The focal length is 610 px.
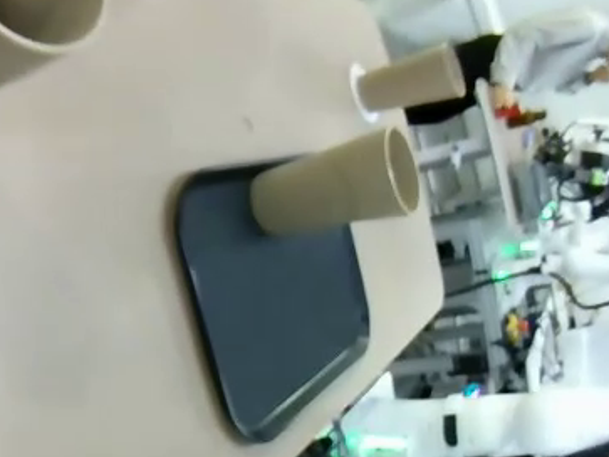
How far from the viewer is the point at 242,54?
67.5cm

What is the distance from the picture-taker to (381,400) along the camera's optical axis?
3.606ft

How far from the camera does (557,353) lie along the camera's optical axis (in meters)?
2.56

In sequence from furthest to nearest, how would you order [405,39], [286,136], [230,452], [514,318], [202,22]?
1. [405,39]
2. [514,318]
3. [286,136]
4. [202,22]
5. [230,452]

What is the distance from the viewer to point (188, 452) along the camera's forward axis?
47.5cm

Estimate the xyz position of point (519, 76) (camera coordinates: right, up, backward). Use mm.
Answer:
(892, 636, -2381)

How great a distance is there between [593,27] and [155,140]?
225.9 centimetres

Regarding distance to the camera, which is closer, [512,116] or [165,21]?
[165,21]

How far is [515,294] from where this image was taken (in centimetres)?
240.7

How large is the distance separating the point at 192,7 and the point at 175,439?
0.43m

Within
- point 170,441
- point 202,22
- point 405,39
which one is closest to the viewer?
point 170,441

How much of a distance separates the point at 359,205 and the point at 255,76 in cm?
22.1

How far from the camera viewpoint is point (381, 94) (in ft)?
3.12

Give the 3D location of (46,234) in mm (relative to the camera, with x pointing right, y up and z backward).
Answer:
(-176, -1, -394)

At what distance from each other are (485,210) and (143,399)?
2399mm

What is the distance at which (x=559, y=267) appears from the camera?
2313 millimetres

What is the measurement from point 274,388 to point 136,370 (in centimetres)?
19.1

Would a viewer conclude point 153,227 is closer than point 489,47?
Yes

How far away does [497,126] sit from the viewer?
2.38 meters

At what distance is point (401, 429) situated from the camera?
3.371 ft

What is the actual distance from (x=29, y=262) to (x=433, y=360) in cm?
239.7

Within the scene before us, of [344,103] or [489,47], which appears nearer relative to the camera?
[344,103]

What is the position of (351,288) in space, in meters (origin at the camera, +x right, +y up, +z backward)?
(0.062, -0.077, -0.798)
